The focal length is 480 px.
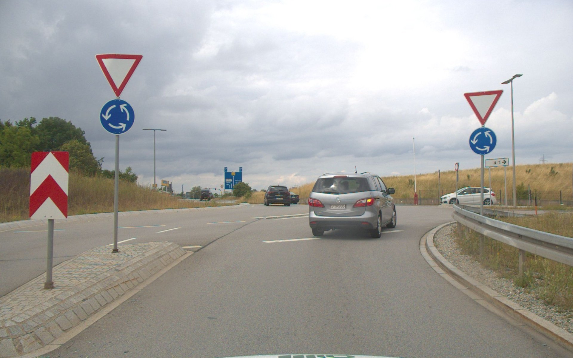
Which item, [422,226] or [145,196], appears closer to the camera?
[422,226]

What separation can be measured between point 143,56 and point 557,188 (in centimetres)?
5431

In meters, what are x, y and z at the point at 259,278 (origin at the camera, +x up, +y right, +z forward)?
(-1.49, -0.48, 7.33)

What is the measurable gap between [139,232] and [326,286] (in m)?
8.68

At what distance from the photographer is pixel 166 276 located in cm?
739

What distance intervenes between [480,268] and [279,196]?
2579 cm

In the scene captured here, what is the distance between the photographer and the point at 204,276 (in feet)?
24.1

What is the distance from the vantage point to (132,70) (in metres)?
8.32

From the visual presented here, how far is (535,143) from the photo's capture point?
10.4 m

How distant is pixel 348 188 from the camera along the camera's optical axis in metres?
11.2

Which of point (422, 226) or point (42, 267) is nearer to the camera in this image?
point (42, 267)

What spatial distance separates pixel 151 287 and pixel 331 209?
5732mm

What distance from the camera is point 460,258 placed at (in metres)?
8.55

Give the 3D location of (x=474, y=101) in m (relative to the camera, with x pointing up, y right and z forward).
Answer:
(1.58, 4.08, 10.76)

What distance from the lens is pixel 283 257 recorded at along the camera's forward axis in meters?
9.10

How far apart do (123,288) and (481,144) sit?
8.02 metres

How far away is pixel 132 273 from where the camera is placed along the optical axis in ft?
23.2

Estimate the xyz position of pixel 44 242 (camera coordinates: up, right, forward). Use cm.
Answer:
(-152, -588, 1148)

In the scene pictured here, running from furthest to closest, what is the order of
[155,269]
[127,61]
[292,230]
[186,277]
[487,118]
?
[292,230] → [487,118] → [127,61] → [155,269] → [186,277]

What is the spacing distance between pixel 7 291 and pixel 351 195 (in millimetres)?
7231

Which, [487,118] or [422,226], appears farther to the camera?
[422,226]

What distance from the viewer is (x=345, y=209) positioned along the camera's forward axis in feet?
37.4

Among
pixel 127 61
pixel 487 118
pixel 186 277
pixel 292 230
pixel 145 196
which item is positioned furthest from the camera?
pixel 145 196
